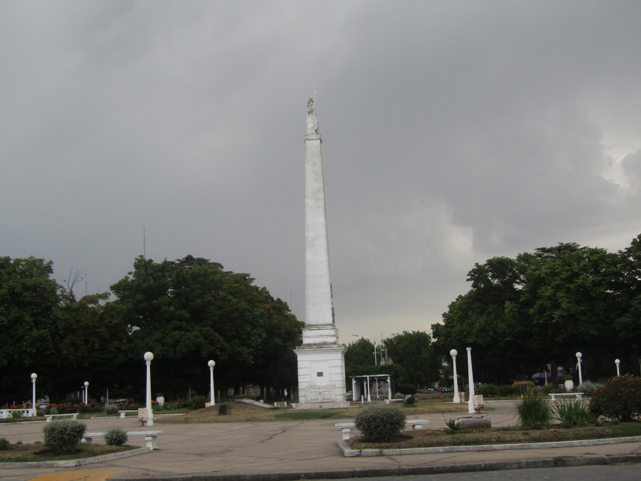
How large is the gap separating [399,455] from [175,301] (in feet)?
128

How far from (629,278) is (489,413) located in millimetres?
24361

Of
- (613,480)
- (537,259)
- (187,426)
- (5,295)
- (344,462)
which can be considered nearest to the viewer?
(613,480)

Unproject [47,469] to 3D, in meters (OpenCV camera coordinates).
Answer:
(-5.70, 4.78, 13.43)

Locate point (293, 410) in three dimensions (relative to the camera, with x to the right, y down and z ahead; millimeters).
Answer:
(-1338, 8448, 31953)

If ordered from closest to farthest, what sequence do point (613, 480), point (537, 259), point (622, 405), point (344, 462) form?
1. point (613, 480)
2. point (344, 462)
3. point (622, 405)
4. point (537, 259)

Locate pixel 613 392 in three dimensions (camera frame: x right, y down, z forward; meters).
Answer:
(7.34, 3.81, 16.12)

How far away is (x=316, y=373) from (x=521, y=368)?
26586 millimetres

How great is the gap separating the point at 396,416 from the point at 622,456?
4729mm

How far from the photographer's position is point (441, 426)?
19.8 m

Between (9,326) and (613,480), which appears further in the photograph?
(9,326)

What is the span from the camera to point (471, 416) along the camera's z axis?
73.8 ft

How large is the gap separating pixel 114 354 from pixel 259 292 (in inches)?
788

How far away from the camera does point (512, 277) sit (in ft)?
184

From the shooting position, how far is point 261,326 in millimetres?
55938

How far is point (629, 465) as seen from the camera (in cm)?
1140

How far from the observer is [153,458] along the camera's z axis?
15219 mm

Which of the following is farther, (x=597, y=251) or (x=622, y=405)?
(x=597, y=251)

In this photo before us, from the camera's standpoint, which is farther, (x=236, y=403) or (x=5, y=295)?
(x=5, y=295)

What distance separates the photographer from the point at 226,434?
21.9 metres

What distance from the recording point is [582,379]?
50906 millimetres

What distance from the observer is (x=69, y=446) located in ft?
48.6

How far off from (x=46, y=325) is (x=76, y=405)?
6.62 metres
